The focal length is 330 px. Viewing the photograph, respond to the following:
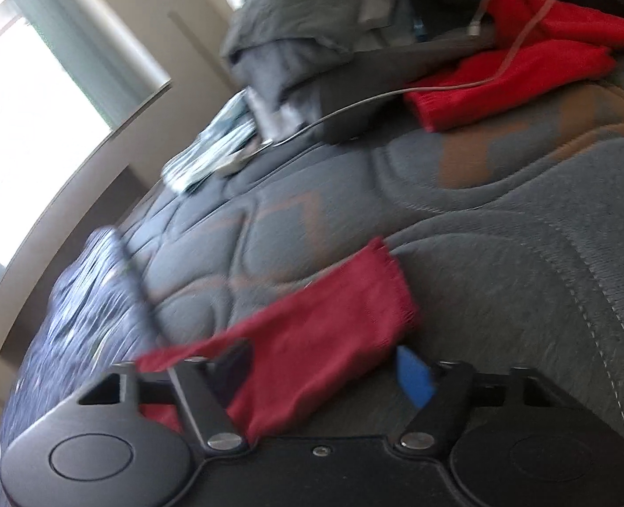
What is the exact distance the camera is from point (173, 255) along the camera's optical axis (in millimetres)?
488

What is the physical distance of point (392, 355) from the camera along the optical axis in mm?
161

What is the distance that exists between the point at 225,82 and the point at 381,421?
1.997 metres

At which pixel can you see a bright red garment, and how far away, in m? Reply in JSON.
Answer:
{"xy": [512, 79], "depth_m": 0.225}

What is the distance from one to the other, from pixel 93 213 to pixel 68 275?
0.758 meters

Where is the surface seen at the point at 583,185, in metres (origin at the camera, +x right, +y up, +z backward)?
(0.171, 0.045, -0.152)

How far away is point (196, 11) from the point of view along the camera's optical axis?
147.0 cm

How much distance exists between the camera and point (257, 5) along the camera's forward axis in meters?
0.331

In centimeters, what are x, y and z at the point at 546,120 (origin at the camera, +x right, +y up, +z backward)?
(19.6, 11.5, -20.8)

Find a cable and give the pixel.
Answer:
(362, 100)

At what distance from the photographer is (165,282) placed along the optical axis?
43.1cm

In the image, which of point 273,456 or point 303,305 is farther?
point 303,305

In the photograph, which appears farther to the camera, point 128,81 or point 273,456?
point 128,81

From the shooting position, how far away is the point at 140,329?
30.4 centimetres

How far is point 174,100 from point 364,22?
1604 millimetres

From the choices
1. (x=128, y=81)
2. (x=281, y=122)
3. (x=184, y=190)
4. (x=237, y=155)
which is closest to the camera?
(x=281, y=122)

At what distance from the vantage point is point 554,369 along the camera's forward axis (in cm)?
10.4

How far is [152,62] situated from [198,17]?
0.393m

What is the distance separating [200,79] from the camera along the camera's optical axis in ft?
5.342
